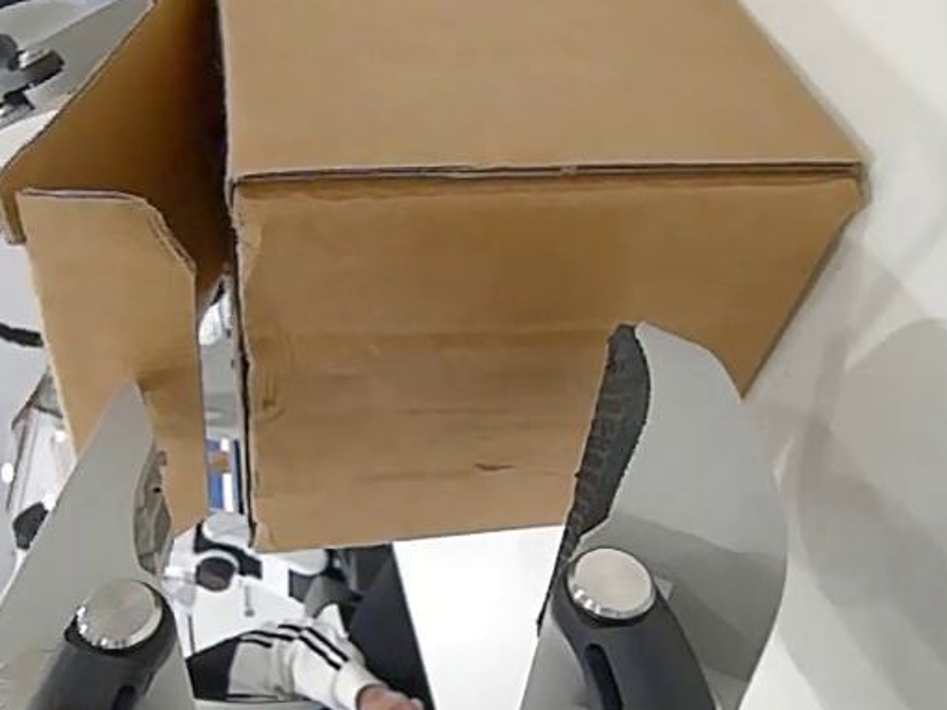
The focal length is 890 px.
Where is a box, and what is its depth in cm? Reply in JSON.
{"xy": [453, 149], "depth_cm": 10.2}
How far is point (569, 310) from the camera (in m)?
0.117
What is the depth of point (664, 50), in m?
0.121
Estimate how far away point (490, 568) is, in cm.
30.9
